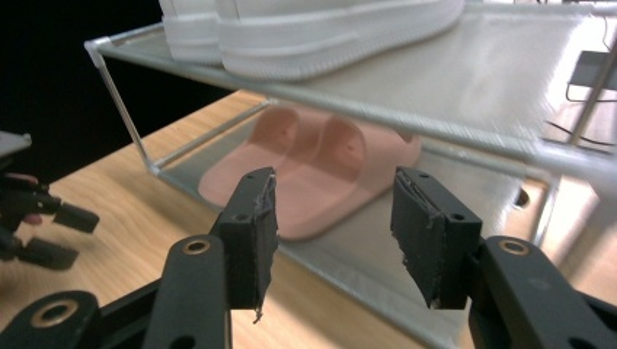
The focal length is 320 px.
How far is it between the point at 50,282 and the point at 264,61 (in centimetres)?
34.3

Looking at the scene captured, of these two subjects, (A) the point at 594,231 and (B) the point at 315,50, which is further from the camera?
(B) the point at 315,50

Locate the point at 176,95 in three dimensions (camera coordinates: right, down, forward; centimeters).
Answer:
(-43.7, -26.3, 105.2)

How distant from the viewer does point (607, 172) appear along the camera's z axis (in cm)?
11.3

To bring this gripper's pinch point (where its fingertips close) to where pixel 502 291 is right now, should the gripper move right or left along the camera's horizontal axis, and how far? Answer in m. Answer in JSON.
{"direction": "right", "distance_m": 0.027}

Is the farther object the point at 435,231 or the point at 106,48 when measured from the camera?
the point at 106,48

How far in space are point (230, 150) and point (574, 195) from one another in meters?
0.455

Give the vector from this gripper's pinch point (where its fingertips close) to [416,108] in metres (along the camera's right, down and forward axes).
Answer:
(0.050, -0.042, 0.059)

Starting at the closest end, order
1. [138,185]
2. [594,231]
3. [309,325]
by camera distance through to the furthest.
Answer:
[594,231] → [309,325] → [138,185]

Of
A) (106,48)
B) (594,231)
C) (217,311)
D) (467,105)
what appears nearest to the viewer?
(217,311)

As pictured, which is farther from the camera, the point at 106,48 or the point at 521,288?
the point at 106,48

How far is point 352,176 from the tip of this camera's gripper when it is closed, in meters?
0.269

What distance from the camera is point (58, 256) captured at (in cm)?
29.4

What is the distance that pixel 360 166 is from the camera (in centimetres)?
39.3

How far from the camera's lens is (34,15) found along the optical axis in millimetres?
838

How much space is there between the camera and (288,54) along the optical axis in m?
0.196

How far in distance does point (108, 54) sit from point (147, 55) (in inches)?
2.90

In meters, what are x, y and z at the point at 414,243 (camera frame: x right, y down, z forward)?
(0.029, 0.019, 0.087)

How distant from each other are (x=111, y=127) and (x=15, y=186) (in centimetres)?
84.0

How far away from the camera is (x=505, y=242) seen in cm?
6.8

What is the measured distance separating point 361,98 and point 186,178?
34.3 centimetres

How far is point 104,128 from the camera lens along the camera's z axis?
104.0 cm

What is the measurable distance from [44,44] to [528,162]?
1166 millimetres

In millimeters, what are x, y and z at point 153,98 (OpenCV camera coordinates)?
(-520, -255, 1062)

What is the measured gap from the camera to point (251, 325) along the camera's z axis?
0.913 feet

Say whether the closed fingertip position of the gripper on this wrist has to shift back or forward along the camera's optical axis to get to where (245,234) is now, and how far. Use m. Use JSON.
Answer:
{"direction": "back", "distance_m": 0.040}

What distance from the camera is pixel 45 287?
335mm
